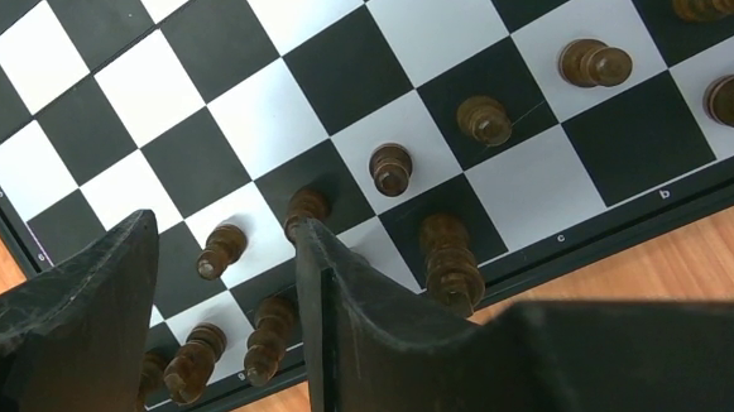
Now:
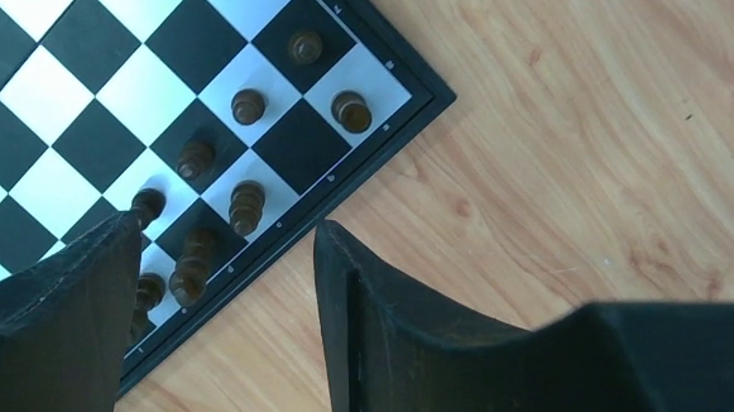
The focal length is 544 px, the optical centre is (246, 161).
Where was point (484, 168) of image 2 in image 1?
out of view
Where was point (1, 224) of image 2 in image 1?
[185, 142]
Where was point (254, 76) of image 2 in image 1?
[604, 24]
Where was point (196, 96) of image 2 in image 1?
[508, 34]
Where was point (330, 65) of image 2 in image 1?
[731, 32]
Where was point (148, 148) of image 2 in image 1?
[414, 90]
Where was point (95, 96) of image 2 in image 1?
[365, 3]
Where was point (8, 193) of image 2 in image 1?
[206, 105]
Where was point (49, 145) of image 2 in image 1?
[280, 56]
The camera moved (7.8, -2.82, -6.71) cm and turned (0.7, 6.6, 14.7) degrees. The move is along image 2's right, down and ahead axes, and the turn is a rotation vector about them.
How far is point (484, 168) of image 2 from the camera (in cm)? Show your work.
In image 1: out of view, so can't triangulate
Depth by eye: about 28.0 cm
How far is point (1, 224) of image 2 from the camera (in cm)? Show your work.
In image 1: (185, 142)
Lens distortion: small
Without the rotation = (185, 142) rotated by (-0.7, -6.6, -14.7) degrees = (119, 173)
Parallax in x = 119 - 1 = 118 px
Pixels from centre = 119 - 246 = -127 px
Depth = (focal length * move right - pixels from centre * move ahead) / parallax = (544 * 7.8 - (-127) * (-6.71)) / 118 = (4243.2 - 852.17) / 118 = 3391.03 / 118 = 28.7 cm
